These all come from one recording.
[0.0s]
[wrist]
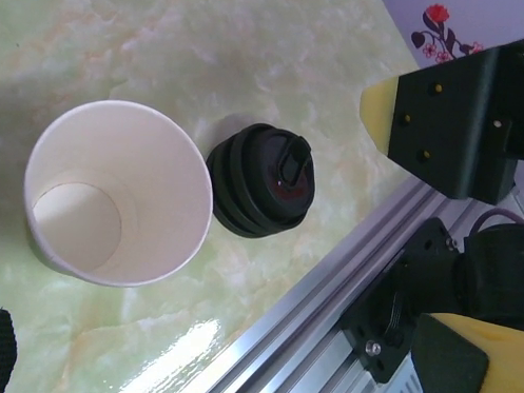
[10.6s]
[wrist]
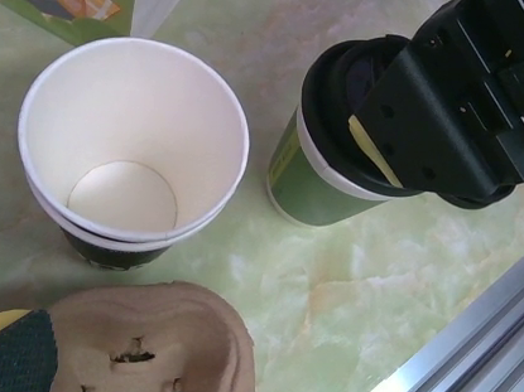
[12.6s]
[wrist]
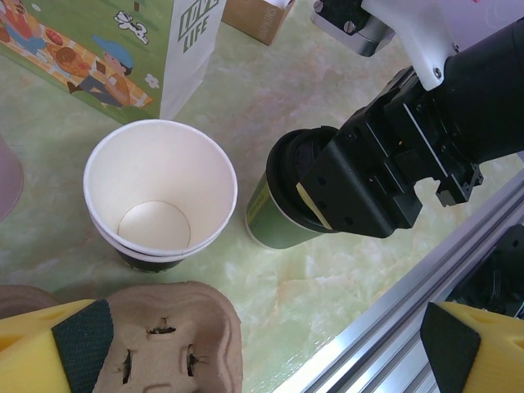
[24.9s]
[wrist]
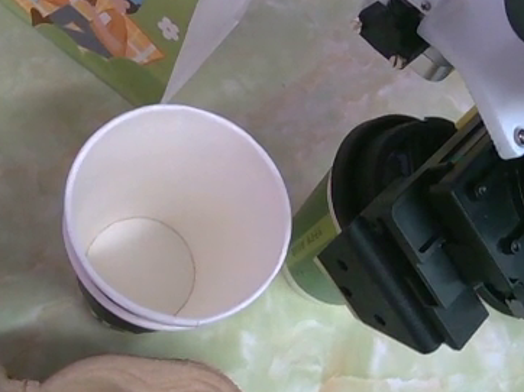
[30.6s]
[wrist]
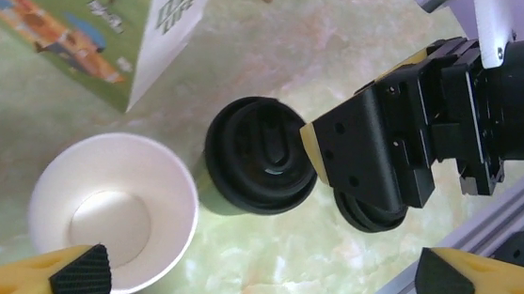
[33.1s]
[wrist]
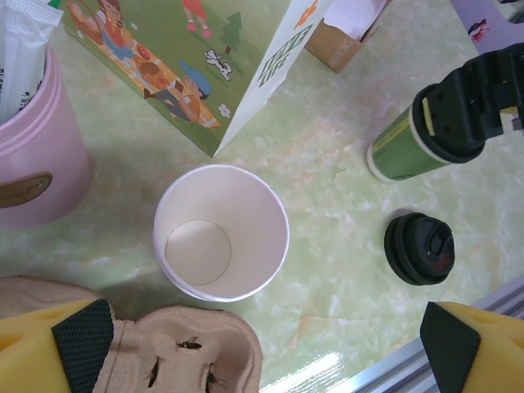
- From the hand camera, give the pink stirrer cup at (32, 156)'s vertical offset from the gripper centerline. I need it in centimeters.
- up: 0.2 cm
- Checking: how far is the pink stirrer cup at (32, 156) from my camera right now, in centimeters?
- 18.7 cm
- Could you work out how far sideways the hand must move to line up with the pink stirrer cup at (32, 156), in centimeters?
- left: 13.7 cm
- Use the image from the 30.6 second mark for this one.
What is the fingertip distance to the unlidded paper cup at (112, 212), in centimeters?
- 23.9 cm
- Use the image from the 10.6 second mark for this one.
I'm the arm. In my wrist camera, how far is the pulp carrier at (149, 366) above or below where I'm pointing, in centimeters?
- down: 14.9 cm
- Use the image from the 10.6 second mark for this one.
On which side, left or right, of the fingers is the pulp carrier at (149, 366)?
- left
